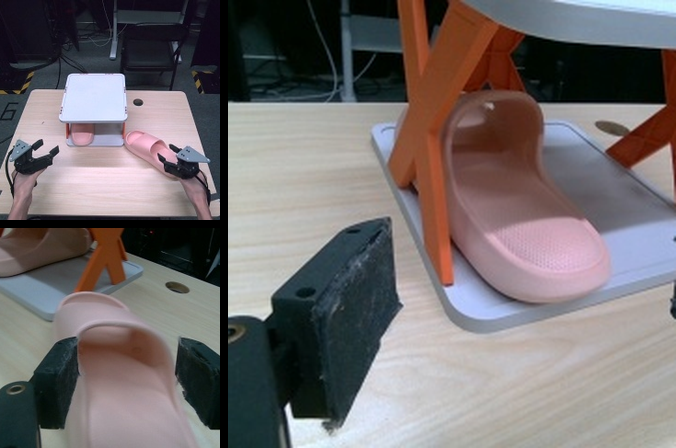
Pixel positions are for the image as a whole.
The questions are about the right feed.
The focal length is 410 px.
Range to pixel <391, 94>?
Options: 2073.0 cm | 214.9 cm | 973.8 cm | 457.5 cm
214.9 cm
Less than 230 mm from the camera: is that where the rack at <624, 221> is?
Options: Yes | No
No
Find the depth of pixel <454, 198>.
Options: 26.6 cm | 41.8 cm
26.6 cm
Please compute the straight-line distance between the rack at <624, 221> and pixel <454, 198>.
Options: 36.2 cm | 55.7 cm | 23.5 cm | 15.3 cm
15.3 cm
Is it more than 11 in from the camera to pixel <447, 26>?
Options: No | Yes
No
